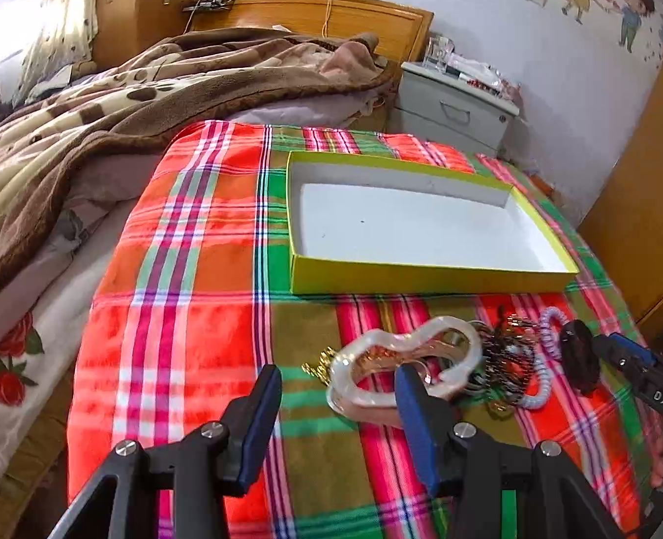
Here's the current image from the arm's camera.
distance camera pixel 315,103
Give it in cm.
Approx. 60.3 centimetres.
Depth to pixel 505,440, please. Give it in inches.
Approx. 5.7 inches.
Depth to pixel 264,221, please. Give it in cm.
Approx. 24.4 centimetres.
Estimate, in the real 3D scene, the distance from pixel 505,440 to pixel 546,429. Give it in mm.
Approx. 40 millimetres.
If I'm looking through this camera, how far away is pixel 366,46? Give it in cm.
Approx. 80.6 centimetres.
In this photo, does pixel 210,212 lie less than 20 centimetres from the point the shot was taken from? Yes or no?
No.
